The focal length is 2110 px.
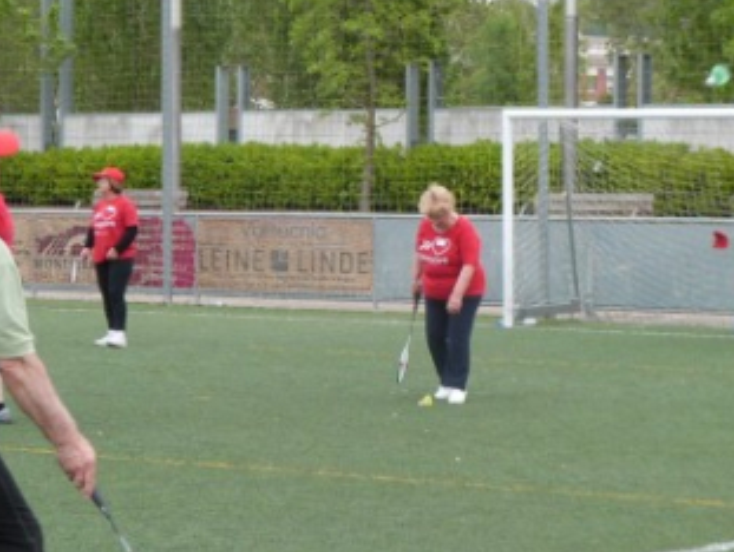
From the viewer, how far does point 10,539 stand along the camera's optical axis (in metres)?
6.29

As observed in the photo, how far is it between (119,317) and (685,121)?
9474 mm

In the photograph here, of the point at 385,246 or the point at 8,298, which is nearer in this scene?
the point at 8,298

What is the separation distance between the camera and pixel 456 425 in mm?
14801

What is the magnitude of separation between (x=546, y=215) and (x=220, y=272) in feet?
17.8

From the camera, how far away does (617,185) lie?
27.5 meters

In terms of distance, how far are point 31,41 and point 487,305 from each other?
39.9ft

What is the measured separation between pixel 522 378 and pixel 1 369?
12.4 meters

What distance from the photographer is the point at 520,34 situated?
196 ft

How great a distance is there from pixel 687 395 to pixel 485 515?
258 inches

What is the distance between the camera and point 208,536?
10121 millimetres

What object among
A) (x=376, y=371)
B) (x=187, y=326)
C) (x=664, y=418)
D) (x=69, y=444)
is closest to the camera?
(x=69, y=444)

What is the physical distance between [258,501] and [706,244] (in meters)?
15.5

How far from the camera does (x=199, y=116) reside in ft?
113

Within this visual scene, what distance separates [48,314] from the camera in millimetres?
26622

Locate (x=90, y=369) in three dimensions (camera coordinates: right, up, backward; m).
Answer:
(-2.50, -0.84, -19.17)

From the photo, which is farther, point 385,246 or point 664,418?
point 385,246

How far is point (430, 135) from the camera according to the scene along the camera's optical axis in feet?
116

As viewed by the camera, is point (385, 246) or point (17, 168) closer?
point (385, 246)

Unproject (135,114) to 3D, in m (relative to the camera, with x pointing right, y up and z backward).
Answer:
(-3.83, 2.68, -34.85)

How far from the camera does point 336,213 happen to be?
96.4 ft

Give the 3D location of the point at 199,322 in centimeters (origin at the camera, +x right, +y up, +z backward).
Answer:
(-202, -55, -2543)

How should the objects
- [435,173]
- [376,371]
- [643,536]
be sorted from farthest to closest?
[435,173], [376,371], [643,536]
